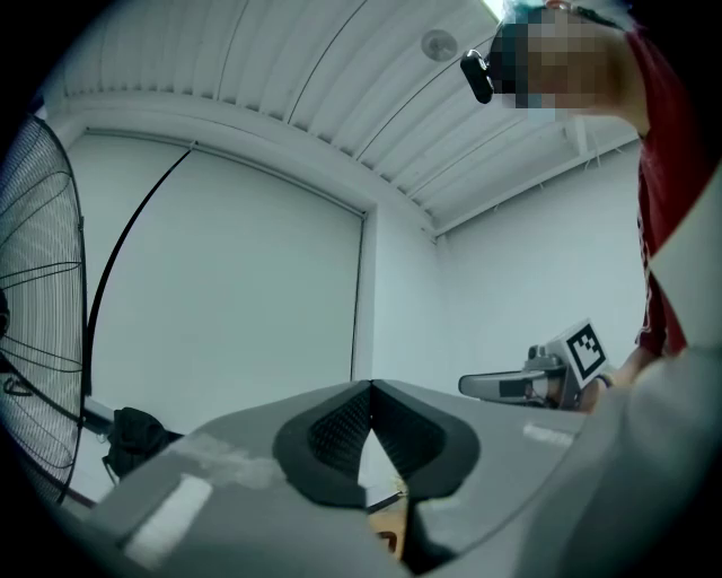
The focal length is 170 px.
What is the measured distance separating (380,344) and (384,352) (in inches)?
2.41

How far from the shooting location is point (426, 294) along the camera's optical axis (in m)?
1.604

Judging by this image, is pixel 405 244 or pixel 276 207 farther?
pixel 405 244

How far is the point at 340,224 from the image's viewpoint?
58.44 inches

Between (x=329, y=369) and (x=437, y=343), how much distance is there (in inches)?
39.64

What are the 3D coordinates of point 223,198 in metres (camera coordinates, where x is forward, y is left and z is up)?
(0.922, 0.999, 0.656)

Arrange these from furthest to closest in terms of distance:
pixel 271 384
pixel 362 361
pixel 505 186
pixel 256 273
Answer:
pixel 505 186, pixel 362 361, pixel 256 273, pixel 271 384

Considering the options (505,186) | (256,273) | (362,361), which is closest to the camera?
(256,273)

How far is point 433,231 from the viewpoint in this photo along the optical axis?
6.392ft

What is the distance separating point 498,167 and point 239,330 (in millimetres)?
2527

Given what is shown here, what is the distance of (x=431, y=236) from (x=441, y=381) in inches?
65.13

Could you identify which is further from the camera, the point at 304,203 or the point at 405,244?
the point at 405,244

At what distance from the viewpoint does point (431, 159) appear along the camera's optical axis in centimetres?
132.1

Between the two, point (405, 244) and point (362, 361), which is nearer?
point (362, 361)

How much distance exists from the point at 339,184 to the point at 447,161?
105.8 cm

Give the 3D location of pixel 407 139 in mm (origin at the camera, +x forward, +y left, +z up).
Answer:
(1174, -379, 1315)

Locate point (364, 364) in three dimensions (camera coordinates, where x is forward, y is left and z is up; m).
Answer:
(1.091, -0.005, -0.499)

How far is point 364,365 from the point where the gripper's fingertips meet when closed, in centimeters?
107.7

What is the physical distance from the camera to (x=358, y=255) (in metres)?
1.504

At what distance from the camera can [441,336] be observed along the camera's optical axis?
5.136 feet

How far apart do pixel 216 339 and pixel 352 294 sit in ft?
3.196

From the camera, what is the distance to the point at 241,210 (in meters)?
0.988

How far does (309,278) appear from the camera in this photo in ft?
3.861

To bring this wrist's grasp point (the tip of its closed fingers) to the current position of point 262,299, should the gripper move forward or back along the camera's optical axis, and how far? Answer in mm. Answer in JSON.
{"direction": "forward", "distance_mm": 841}

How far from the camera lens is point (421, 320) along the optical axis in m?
1.443

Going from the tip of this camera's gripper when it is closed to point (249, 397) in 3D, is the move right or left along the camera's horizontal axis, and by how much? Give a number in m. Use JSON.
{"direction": "left", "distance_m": 0.645}

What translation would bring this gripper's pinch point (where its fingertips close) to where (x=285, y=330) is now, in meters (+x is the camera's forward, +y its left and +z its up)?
(0.878, 0.493, -0.197)
